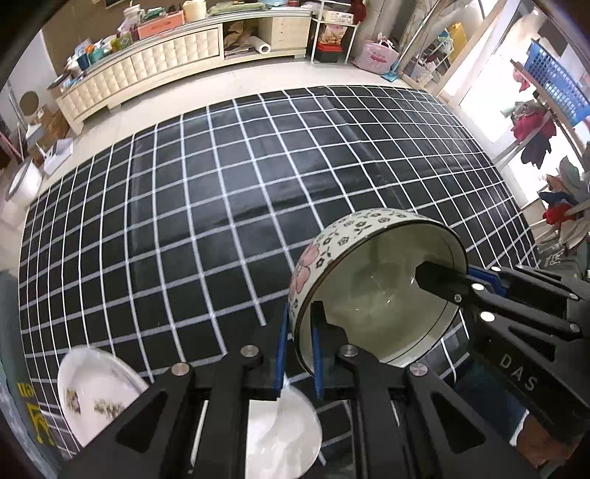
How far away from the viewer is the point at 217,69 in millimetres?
1064

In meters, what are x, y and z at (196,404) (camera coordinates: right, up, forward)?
(-0.035, -0.053, 0.058)

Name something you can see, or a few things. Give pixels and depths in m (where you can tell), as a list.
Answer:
- pink bag (379, 55)
- floral bowl (376, 294): 0.136 m
- plain plate (283, 434): 0.175 m
- cream sideboard (154, 69)
- patterned plate (92, 397)
- black checked cloth (221, 221): 0.259 m

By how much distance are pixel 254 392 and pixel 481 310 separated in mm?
99

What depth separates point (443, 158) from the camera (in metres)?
0.356

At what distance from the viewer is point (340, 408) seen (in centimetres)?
19.9

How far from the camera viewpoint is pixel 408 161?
1.096 feet

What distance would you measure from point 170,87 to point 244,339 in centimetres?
152.4

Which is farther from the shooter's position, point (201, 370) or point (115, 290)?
point (115, 290)

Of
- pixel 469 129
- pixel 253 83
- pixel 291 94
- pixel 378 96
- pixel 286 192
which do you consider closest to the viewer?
pixel 286 192

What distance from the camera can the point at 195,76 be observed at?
3.359 feet

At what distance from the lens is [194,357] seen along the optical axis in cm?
20.2

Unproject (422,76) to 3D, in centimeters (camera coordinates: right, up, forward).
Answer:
(109.4, 151.4, 133.1)

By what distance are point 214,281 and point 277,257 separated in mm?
75

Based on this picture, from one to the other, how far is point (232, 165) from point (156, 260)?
16.0cm

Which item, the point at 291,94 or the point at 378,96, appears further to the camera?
the point at 378,96

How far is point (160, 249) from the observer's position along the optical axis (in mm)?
238

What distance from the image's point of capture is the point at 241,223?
261 mm
